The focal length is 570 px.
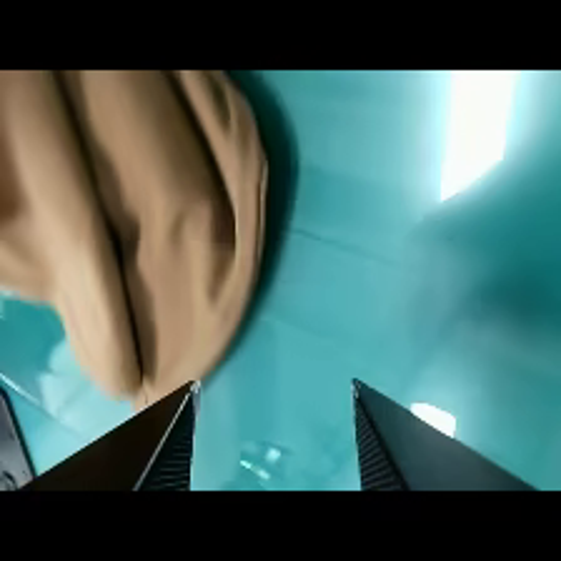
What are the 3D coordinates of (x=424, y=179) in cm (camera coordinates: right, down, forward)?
(5.5, -4.0, 17.5)

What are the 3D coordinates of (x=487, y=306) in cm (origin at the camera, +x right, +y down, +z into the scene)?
(7.7, -0.2, 18.1)

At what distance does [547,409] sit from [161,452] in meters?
0.128

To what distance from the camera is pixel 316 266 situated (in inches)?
8.63

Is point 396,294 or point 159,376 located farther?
point 159,376

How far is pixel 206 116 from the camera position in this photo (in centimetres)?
21.0

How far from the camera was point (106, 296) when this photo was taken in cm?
28.1

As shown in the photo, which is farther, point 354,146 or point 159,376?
point 159,376

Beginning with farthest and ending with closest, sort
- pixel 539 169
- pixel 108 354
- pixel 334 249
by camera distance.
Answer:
pixel 108 354, pixel 334 249, pixel 539 169

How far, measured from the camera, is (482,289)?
0.589 feet

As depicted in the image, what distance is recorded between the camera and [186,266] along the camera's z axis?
0.820ft

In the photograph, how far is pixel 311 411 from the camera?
0.261 m

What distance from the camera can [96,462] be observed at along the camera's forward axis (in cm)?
11.2

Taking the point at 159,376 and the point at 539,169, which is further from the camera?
the point at 159,376

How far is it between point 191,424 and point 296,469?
145mm

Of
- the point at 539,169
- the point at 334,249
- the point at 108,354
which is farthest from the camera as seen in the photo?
the point at 108,354

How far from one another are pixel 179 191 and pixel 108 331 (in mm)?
97

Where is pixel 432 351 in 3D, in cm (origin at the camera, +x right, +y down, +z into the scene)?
(6.6, 1.4, 20.2)

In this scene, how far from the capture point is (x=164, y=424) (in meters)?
0.134

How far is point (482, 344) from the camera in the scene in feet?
0.618

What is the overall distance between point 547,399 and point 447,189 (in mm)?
74

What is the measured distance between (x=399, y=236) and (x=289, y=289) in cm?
5.8
